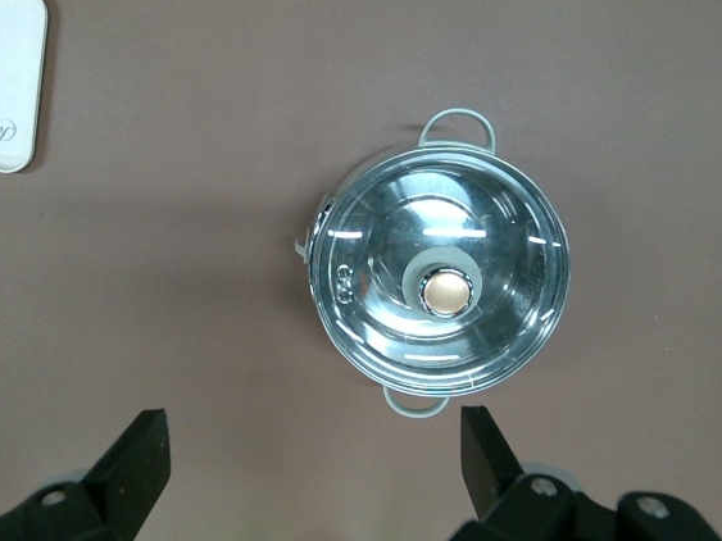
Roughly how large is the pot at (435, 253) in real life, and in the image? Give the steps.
Actual span ≈ 25.3 cm
Edge pixels: (360, 166), (516, 371)
Span in pixels = sqrt((516 - 360)^2 + (371 - 166)^2) = 258 px
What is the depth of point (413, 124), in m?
0.573
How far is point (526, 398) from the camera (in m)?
0.622
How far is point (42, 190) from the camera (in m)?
0.609
